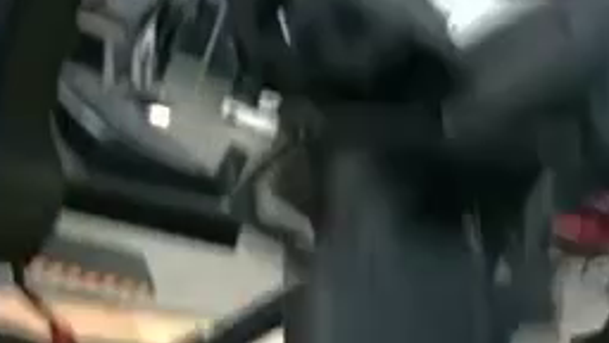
I need to know which is nearer the camera, point <1, 234> or point <120, 165>.
point <1, 234>

So how far away from us is point <32, 60> in this picture in cm? Round it.
44

Compare the depth of point <607, 125> and point <120, 134>; which is closer to the camera?
point <607, 125>

Along the viewing direction, how far away is point <34, 91> in cm? Round it.
44

Tell me if point <203, 198> is nearer to the camera than 40 centimetres. Write 1 for yes and 0 for no.
0

What distance separates point <120, 165> from point <120, 134> in cm? Round it.
6

For the log: distance between point <1, 234> and point <32, 60> in cm? Round it.
10

